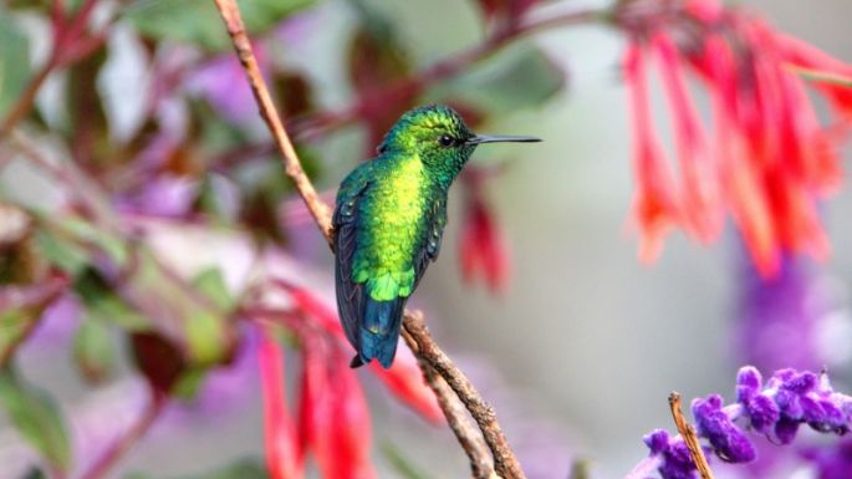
The camera sees the hummingbird at [394, 224] at a depth of 54.8 centimetres.
The range from the camera to the spot at [799, 383] is 53.8 centimetres.
The depth of the spot at [325, 367] is 76.5 centimetres.
From the look of it, the spot at [382, 173] is 56.2 centimetres from the camera.
Looking through the camera, the spot at [326, 377] is about 76.6 centimetres away.
The segment joining the hummingbird at [394, 224] and the spot at [326, 377] has a length of 22.5 centimetres.
